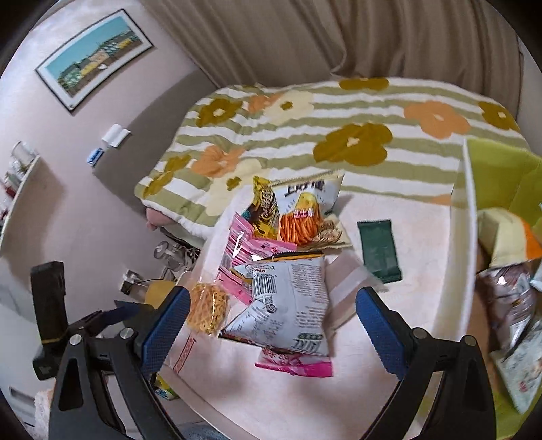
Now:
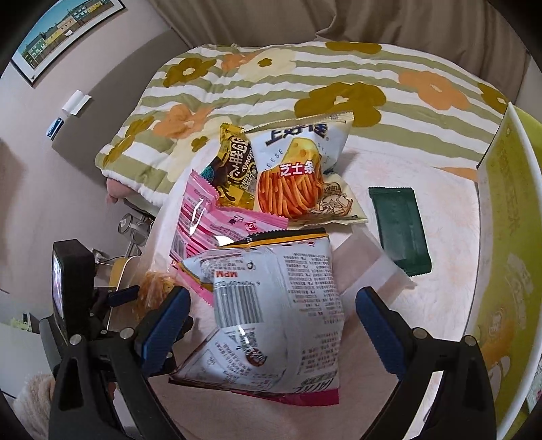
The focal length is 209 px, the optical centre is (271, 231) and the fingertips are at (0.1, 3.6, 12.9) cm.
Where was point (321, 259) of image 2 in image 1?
[315, 267]
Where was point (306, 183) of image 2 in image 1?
[309, 222]
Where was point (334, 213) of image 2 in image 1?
[328, 241]
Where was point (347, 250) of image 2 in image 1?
[337, 264]
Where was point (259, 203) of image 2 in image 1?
[280, 235]
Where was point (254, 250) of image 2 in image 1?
[275, 261]
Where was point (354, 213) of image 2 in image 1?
[342, 240]
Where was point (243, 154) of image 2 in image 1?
[269, 201]
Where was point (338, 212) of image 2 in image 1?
[330, 240]
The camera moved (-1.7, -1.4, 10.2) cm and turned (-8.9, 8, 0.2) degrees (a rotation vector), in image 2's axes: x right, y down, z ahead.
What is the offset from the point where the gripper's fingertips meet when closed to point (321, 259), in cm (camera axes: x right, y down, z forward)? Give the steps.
Match in image 1: (315, 267)
Lens distortion: small
Without the rotation = (315, 267) rotated by (8.9, -8, -0.2) degrees = (285, 234)
Shift in x = 285 − 321 = -36 px
Pixels from centre = 285 − 271 = 14 px
Depth = (focal length × move right − pixels from centre × move ahead) ÷ shift = (209 × (-1.7) − 14 × 10.2) ÷ (-36) = (-355.3 − 142.8) ÷ (-36) = -498.1 ÷ (-36) = 13.8 cm
Right of the camera = (x − centre x) × depth ÷ focal length = (321 − 271) × 13.8 ÷ 209 = 3.3 cm
Down from the camera = (y − centre y) × depth ÷ focal length = (259 − 231) × 13.8 ÷ 209 = 1.8 cm
From the fingertips = (right, down, depth) − fingertips = (3.3, 1.8, 13.8) − (0.1, 3.6, 12.9) = (3.2, -1.8, 0.9) cm
If I closed now, would that point be between the fingertips? maybe
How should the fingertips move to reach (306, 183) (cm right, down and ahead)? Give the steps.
Match in image 1: (309, 222)
Lens distortion: small
Without the rotation = (309, 222) rotated by (8.9, -8, -0.2) degrees = (280, 189)
Shift in x = 280 − 306 = -26 px
Pixels from centre = 280 − 271 = 9 px
Depth = (focal length × move right − pixels from centre × move ahead) ÷ shift = (209 × (-1.7) − 9 × 10.2) ÷ (-26) = (-355.3 − 91.8) ÷ (-26) = -447.1 ÷ (-26) = 17.2 cm
Right of the camera ≈ 3.0 cm
Down from the camera ≈ -4.1 cm
From the fingertips = (right, down, depth) − fingertips = (3.0, -4.1, 17.2) − (0.1, 3.6, 12.9) = (2.9, -7.7, 4.3) cm
If I closed now, would that point be between the fingertips? no
